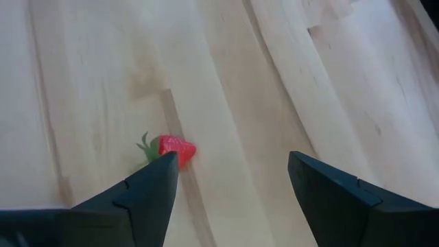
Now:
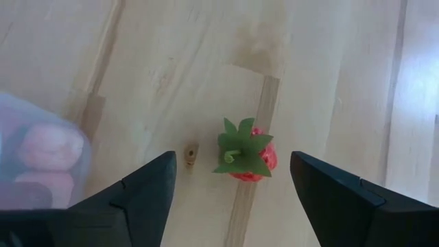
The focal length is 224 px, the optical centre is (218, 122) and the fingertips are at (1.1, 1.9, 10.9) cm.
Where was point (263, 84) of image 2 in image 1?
[161, 100]
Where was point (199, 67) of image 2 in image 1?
[114, 116]
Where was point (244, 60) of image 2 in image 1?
[140, 91]
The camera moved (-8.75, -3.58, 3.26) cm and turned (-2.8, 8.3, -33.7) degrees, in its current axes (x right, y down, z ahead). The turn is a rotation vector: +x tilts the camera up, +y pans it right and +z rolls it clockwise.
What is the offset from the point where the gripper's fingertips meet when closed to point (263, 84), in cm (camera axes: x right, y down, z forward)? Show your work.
In image 1: (161, 100)
Lens distortion: small
Corrected for the turn = (161, 100) rotated by (2.8, -8.3, 33.7) degrees = (153, 49)
Disparity in x = 153 − 263 = -110 px
Pixels from centre = 153 − 218 = -65 px
Depth = (focal length × move right − pixels from centre × move ahead) / disparity = (224 × (-8.75) − (-65) × 3.26) / (-110) = (-1960 − (-211.9)) / (-110) = -1748.1 / (-110) = 15.9 cm
Right of the camera = (x − centre x) × depth / focal length = (263 − 218) × 15.9 / 224 = 3.2 cm
Down from the camera = (y − centre y) × depth / focal length = (84 − 122) × 15.9 / 224 = -2.7 cm
Offset = (right, down, depth) − fingertips = (3.2, -2.7, 15.9) − (1.1, 1.9, 10.9) = (2.1, -4.6, 5.0) cm
Would closing now pinch that exact spot? no
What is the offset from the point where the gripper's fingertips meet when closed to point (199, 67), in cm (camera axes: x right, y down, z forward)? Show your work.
In image 1: (114, 116)
Lens distortion: small
Corrected for the turn = (114, 116) rotated by (2.8, -8.3, 33.7) degrees = (99, 33)
Disparity in x = 99 − 199 = -100 px
Pixels from centre = 99 − 218 = -119 px
Depth = (focal length × move right − pixels from centre × move ahead) / disparity = (224 × (-8.75) − (-119) × 3.26) / (-100) = (-1960 − (-387.94)) / (-100) = -1572.06 / (-100) = 15.7 cm
Right of the camera = (x − centre x) × depth / focal length = (199 − 218) × 15.7 / 224 = -1.3 cm
Down from the camera = (y − centre y) × depth / focal length = (67 − 122) × 15.7 / 224 = -3.9 cm
Offset = (right, down, depth) − fingertips = (-1.3, -3.9, 15.7) − (1.1, 1.9, 10.9) = (-2.4, -5.8, 4.8) cm
Would closing now pinch that exact spot? no
